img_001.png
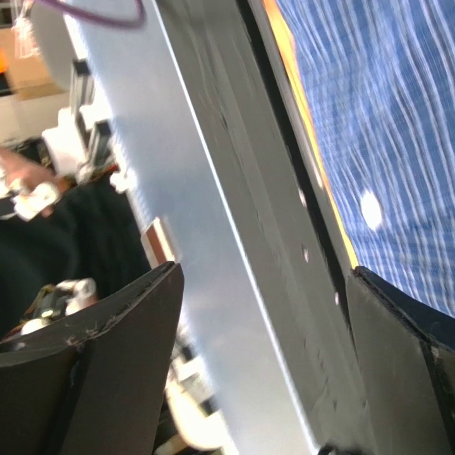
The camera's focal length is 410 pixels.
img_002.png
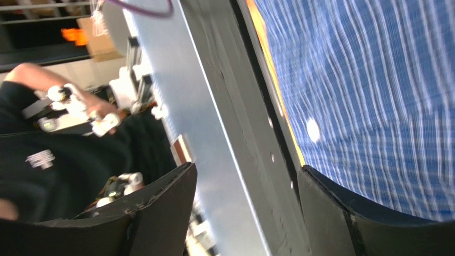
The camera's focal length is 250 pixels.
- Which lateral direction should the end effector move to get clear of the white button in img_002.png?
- left
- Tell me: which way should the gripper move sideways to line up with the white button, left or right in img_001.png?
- right
